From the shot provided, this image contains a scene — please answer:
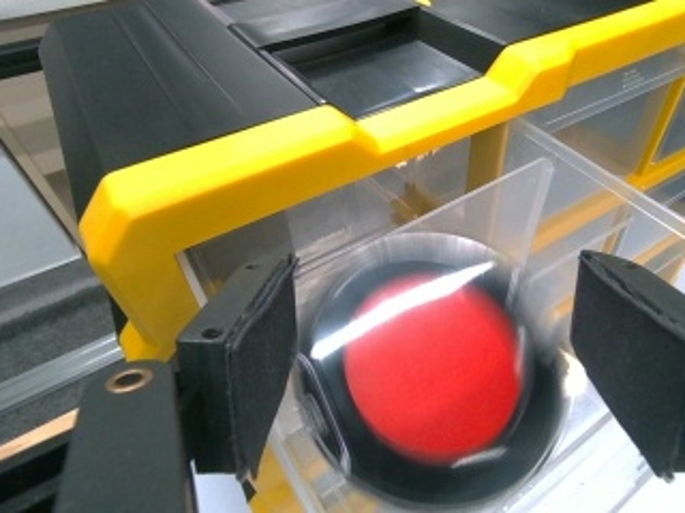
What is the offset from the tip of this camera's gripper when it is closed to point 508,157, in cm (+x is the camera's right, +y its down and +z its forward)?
(4.1, -4.4, 5.5)

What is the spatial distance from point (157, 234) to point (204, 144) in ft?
0.086

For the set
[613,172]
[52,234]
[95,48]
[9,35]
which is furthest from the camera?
[52,234]

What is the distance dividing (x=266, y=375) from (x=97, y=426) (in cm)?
2.9

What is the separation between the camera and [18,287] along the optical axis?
55.10 inches

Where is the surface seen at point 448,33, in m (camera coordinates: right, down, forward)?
(0.040, -0.084, 0.171)

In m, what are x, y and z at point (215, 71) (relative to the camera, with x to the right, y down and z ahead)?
(-0.040, -0.059, 0.153)

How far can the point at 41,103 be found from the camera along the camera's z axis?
1.149m

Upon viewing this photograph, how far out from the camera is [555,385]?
0.080 meters

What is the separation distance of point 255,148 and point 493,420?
8.4 cm

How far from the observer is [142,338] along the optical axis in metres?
0.122

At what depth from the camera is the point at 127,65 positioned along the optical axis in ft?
0.529

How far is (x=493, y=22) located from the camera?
0.167 metres

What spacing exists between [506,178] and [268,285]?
0.090m

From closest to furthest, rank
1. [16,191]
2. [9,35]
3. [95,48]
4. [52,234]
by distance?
[95,48] < [9,35] < [16,191] < [52,234]

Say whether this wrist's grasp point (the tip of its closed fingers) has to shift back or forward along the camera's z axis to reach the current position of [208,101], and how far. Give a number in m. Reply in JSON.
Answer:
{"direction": "forward", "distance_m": 0.026}

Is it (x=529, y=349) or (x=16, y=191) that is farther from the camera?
(x=16, y=191)

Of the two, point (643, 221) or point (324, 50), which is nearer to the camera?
point (643, 221)

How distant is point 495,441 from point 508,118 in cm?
11.3

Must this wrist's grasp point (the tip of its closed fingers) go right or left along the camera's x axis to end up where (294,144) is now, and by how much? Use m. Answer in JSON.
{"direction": "left", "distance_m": 0.033}

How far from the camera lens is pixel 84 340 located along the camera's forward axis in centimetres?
128.8

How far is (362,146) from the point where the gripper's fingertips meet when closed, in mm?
45

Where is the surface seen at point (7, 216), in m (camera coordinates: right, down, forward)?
(-0.835, -0.100, 1.247)

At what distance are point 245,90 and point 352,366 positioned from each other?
9.6 centimetres

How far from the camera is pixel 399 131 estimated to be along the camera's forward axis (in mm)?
137

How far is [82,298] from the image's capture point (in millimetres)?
1388

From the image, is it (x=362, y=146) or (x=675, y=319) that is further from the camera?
(x=362, y=146)
